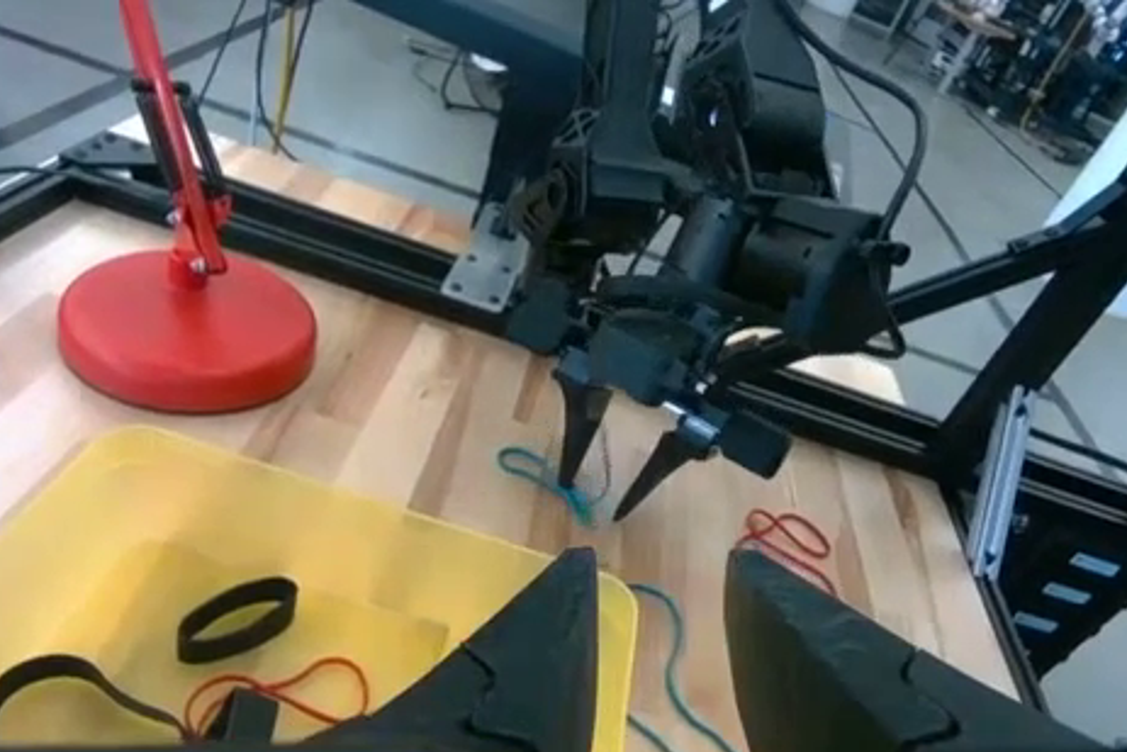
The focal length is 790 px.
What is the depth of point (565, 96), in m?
0.659
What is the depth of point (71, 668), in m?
0.316
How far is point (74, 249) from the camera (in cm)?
53.5
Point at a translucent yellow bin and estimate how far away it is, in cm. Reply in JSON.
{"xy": [166, 519], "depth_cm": 38.2}
